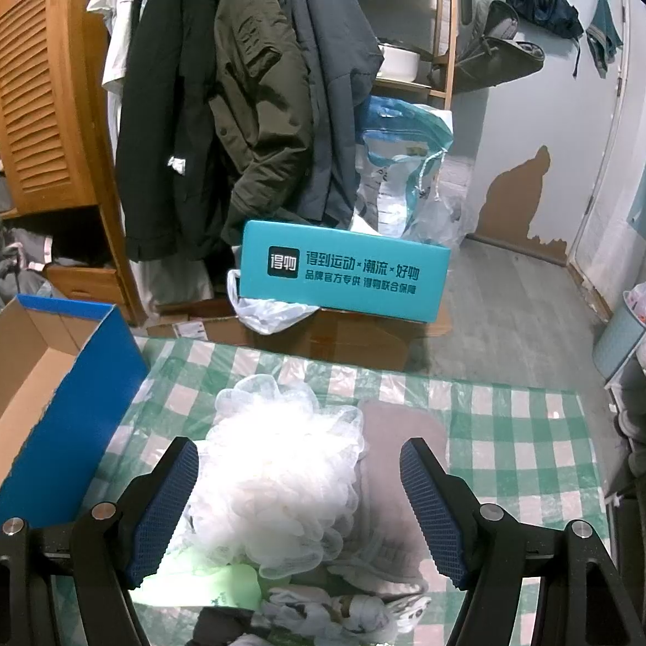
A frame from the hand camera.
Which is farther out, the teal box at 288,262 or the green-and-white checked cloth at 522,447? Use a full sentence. When the teal box at 288,262 and the green-and-white checked cloth at 522,447 are compared by camera distance, the farther is the teal box.
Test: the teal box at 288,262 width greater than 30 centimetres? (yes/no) No
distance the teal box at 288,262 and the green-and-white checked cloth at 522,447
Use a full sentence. The distance from the teal box at 288,262 to the green-and-white checked cloth at 522,447 is 43.8 centimetres.
